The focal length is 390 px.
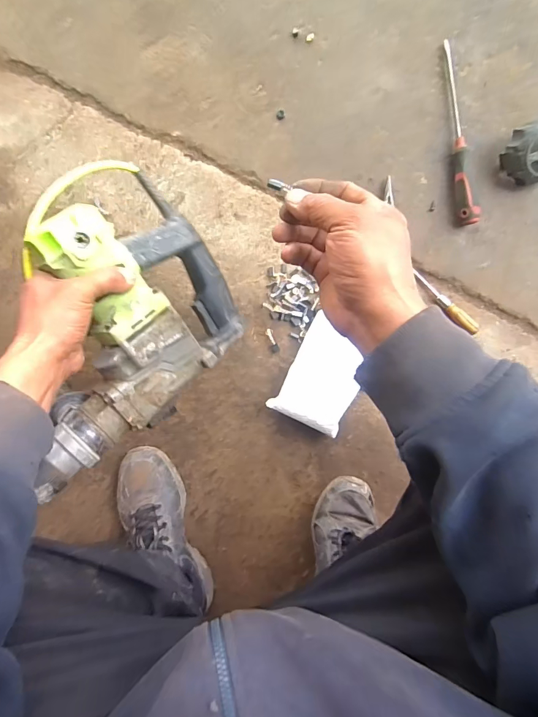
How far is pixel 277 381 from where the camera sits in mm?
657

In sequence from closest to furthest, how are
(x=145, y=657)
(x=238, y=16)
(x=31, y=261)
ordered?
(x=145, y=657) → (x=31, y=261) → (x=238, y=16)

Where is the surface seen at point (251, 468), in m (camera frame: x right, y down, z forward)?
(-0.030, 0.189, 0.670)

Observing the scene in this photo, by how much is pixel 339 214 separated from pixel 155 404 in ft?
1.022

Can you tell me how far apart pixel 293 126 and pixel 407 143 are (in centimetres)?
18.0

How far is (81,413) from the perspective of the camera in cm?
44.0

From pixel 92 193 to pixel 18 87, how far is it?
0.197m

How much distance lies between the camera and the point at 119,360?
437 mm

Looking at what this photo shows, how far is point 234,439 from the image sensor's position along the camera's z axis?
26.13 inches

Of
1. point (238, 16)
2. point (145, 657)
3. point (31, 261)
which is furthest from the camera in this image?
point (238, 16)

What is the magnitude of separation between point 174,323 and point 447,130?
1.695 feet

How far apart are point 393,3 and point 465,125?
0.208m

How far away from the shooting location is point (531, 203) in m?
0.616

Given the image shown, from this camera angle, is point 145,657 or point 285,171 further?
point 285,171

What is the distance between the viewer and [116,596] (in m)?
0.507

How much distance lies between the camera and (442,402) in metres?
0.259

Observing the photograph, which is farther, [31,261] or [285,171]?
[285,171]

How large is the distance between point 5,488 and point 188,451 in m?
0.387

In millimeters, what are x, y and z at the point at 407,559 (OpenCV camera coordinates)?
(119, 173, 336)

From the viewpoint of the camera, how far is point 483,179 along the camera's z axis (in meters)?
0.609

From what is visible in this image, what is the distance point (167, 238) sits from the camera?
0.473m

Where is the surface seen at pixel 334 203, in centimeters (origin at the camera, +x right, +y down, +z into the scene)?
(4.8, -11.4, 28.8)
